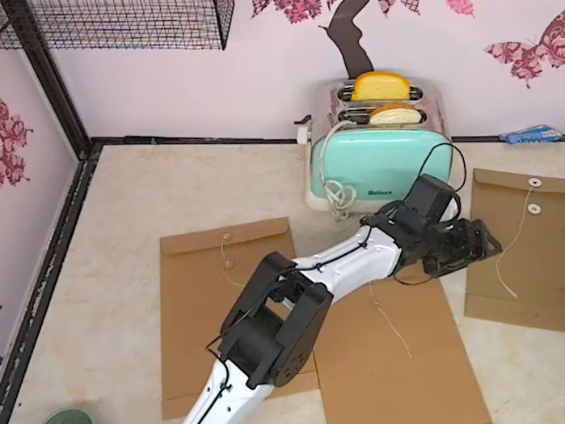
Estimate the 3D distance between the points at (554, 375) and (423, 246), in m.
0.305
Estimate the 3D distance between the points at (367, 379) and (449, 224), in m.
0.272
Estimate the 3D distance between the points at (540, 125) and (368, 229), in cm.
64.1
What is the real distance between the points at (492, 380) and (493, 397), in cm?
2.6
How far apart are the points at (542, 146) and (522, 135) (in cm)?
4.6
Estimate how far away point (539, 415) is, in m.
0.872
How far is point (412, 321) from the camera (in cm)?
96.0
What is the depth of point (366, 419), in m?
0.872
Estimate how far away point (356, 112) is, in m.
1.040
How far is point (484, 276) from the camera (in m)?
1.024
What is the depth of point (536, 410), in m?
0.876
